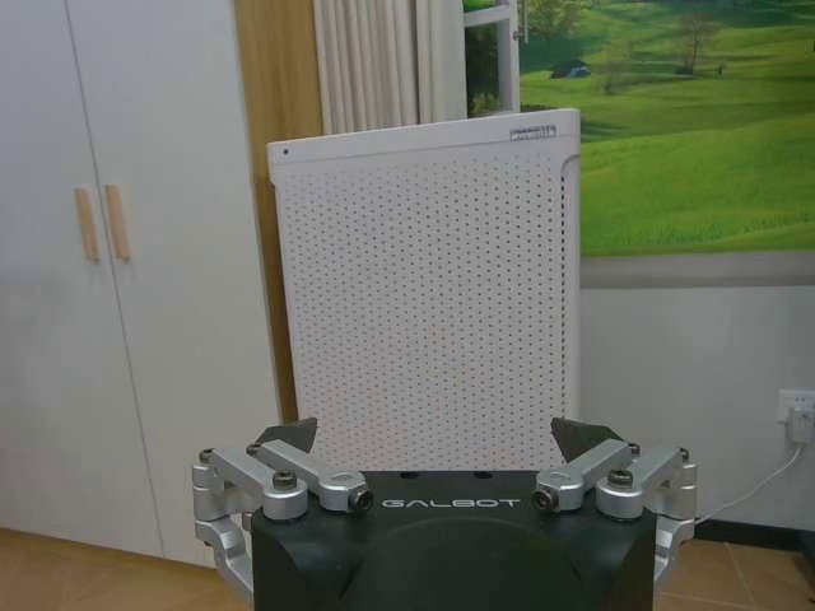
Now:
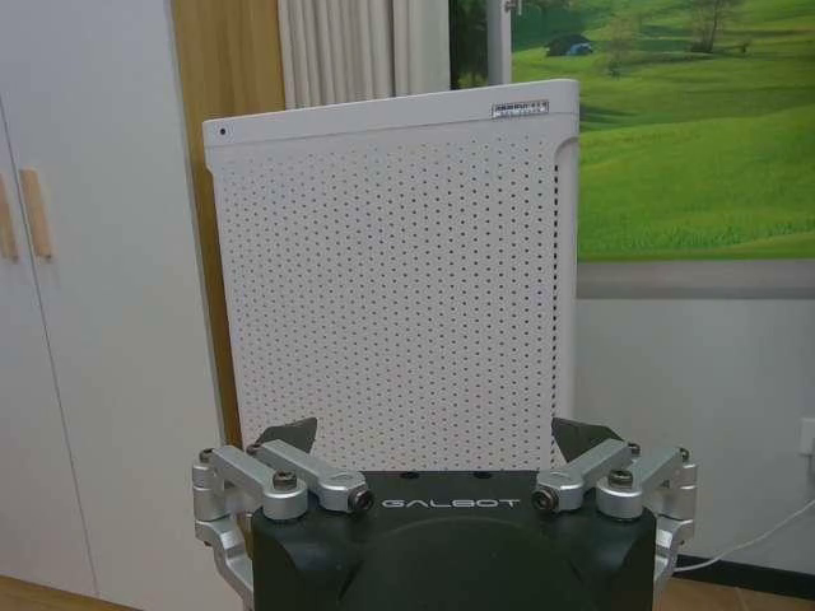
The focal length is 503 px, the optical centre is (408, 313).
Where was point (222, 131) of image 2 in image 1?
[285, 152]
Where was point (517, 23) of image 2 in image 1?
[524, 50]
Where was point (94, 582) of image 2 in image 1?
[161, 543]
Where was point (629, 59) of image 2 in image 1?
[622, 80]
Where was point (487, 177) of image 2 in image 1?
[506, 187]
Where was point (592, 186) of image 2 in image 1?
[592, 190]
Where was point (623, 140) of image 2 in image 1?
[618, 150]
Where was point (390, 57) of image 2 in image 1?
[414, 82]
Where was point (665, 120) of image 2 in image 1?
[654, 132]
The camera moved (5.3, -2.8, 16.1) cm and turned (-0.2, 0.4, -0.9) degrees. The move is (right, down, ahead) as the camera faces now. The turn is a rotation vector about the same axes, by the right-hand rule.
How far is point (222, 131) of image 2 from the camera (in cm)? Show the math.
In image 1: (285, 152)
Lens distortion: small
Without the rotation = (285, 152) rotated by (0.2, -0.4, 0.9) degrees = (284, 148)
Disparity in x = 284 − 222 = 62 px
Pixels from centre = 284 − 408 = -124 px
Depth = (focal length × move right − pixels from centre × move ahead) ÷ disparity = (503 × 5.3 − (-124) × 16.1) ÷ 62 = (2665.9 − (-1996.4)) ÷ 62 = 4662.3 ÷ 62 = 75.2 cm
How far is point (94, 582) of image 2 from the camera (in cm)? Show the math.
In image 1: (161, 543)
Lens distortion: small
Without the rotation = (161, 543) rotated by (0.2, -0.4, 0.9) degrees = (153, 538)
Disparity in x = 153 − 94 = 59 px
Pixels from centre = 153 − 408 = -255 px
Depth = (focal length × move right − pixels from centre × move ahead) ÷ disparity = (503 × 5.3 − (-255) × 16.1) ÷ 59 = (2665.9 − (-4105.5)) ÷ 59 = 6771.4 ÷ 59 = 114.8 cm
